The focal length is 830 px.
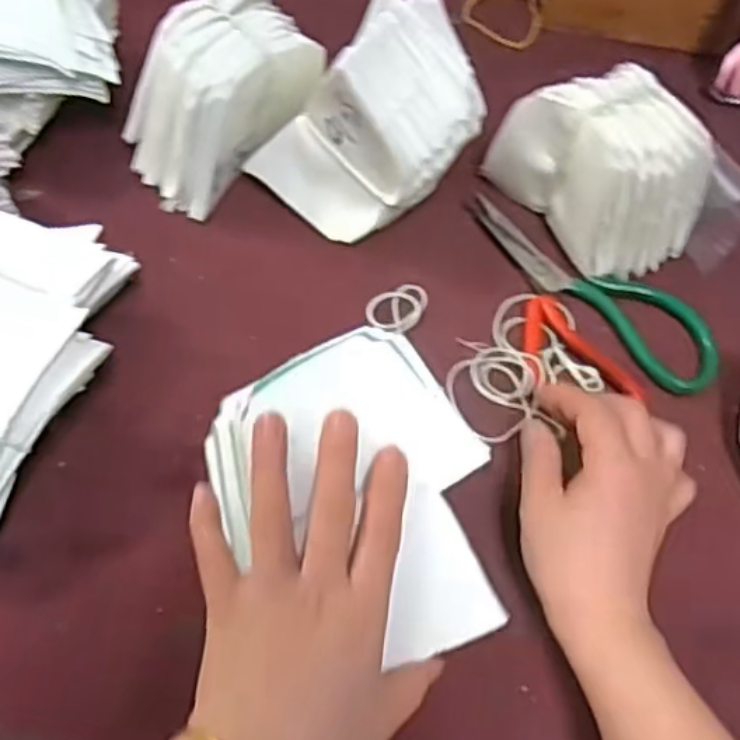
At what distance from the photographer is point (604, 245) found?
52.6 cm

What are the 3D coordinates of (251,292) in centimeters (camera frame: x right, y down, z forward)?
(-7.7, -5.0, 53.4)

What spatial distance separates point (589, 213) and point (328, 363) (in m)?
0.217

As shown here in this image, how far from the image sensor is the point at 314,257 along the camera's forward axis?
548 millimetres

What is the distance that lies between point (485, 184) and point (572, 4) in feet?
0.613

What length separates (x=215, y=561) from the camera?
366 millimetres

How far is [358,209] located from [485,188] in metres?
0.103

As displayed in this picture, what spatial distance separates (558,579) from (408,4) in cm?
35.1

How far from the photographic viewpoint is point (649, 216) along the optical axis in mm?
519

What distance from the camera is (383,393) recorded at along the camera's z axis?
397 mm

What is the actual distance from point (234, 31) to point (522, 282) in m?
0.243

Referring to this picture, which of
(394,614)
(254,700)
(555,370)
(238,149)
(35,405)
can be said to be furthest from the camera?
(238,149)

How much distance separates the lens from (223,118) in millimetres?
516

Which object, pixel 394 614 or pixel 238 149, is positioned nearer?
pixel 394 614

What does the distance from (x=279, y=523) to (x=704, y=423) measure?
10.45 inches

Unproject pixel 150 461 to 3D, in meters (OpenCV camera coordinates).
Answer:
(-0.127, 0.053, 0.473)

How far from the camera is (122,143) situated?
0.580 meters

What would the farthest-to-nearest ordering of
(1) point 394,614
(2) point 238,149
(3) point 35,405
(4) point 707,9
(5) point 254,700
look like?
(4) point 707,9 → (2) point 238,149 → (3) point 35,405 → (1) point 394,614 → (5) point 254,700

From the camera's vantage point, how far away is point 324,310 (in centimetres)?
53.0

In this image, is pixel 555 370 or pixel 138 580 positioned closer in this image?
pixel 138 580

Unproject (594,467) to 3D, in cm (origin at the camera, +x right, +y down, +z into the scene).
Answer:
(10.9, 4.7, 40.5)

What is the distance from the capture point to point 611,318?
0.519m

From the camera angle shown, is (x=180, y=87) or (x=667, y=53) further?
(x=667, y=53)
